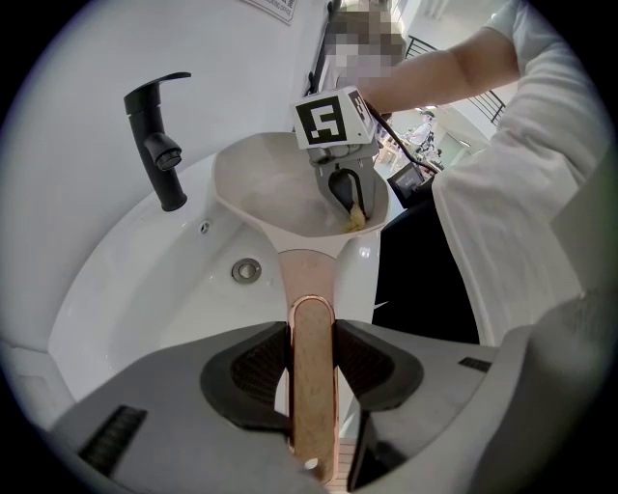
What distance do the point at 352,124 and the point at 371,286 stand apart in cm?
21.4

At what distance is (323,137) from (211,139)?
0.287m

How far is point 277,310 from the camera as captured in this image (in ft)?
0.836

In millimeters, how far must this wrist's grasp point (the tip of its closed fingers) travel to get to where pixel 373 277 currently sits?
138

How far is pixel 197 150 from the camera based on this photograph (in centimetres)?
23.5

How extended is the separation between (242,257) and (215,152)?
26.3 cm

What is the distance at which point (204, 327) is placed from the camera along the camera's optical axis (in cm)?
20.0

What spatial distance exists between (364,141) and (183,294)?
0.359 m

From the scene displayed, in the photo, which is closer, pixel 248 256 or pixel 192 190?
pixel 192 190

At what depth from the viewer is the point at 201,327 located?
19.8cm

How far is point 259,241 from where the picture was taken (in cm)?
31.9

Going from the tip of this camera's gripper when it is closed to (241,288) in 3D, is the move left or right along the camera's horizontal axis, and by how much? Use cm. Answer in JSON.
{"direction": "left", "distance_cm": 14.1}

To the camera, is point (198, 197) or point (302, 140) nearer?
point (302, 140)

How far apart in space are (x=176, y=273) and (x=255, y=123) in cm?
44.1

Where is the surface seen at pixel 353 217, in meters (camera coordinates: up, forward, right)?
(0.048, 0.230, 0.072)

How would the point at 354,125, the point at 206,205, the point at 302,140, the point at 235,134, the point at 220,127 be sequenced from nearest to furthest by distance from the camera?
the point at 354,125
the point at 302,140
the point at 206,205
the point at 220,127
the point at 235,134

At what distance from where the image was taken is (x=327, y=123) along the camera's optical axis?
13.8 cm

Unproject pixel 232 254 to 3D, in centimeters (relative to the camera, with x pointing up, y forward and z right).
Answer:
(-1.6, 29.1, -16.8)

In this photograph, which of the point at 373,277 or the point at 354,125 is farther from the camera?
the point at 373,277

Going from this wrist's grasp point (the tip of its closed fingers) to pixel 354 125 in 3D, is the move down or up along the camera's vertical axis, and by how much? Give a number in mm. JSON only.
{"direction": "up", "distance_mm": 187}

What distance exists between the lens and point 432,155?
219.1cm

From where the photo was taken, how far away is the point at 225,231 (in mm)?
264

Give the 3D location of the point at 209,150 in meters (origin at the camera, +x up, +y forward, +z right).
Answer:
(0.229, 0.264, -0.238)

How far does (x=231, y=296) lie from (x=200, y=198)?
18.7 centimetres

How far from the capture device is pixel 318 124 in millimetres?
144

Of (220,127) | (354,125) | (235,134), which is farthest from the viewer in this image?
(235,134)

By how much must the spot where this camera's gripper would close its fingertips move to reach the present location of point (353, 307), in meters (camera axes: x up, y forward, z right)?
(-0.029, 0.075, 0.052)
